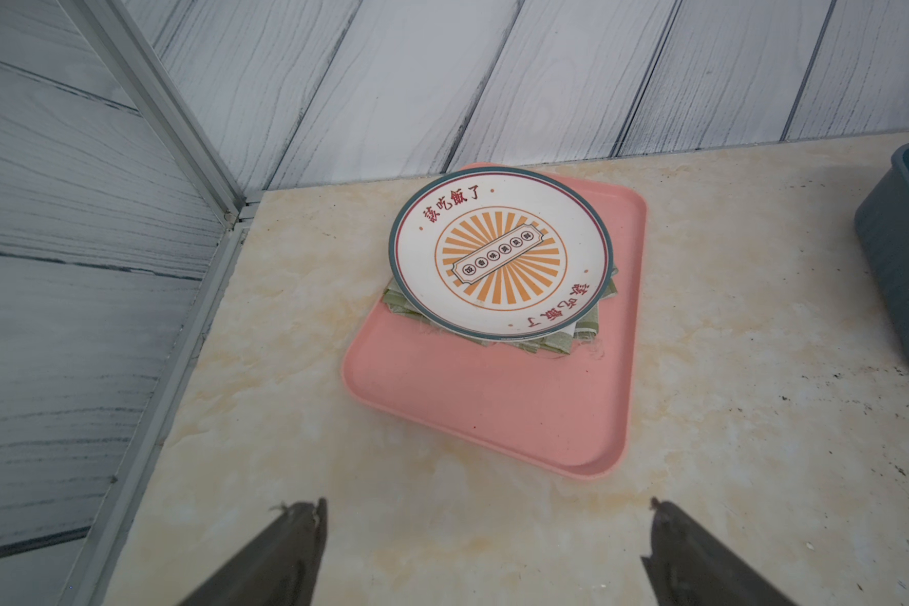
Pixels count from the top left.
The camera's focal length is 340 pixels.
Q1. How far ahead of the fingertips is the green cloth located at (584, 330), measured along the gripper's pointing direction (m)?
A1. 0.184 m

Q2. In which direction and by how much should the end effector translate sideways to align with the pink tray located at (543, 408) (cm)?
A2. 5.4 cm to the right

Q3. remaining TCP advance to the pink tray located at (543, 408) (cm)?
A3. 13.8 cm

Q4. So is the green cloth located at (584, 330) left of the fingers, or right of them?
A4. right

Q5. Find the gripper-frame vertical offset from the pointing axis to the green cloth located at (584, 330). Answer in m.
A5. 0.051 m down

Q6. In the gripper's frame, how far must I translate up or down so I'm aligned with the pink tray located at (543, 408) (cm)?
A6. 8.6 cm down

